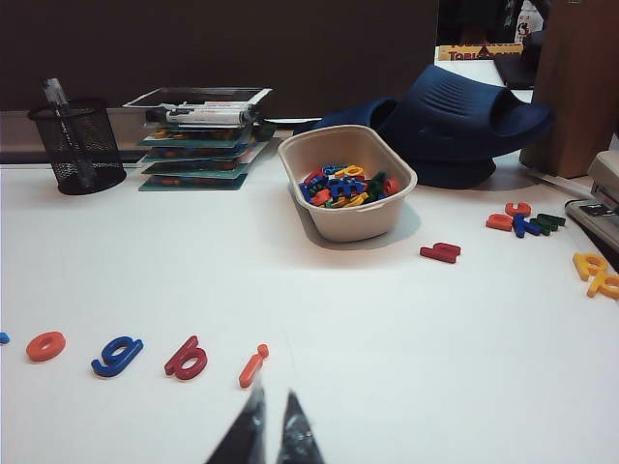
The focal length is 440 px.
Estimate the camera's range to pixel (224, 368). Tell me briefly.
Looks like 11.6 inches.

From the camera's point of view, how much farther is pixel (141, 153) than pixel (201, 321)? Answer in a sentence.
Pixel (141, 153) sits 13.0 inches further back.

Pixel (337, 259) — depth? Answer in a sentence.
It's about 15.7 inches away.

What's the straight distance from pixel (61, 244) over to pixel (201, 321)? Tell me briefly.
Close to 8.5 inches.

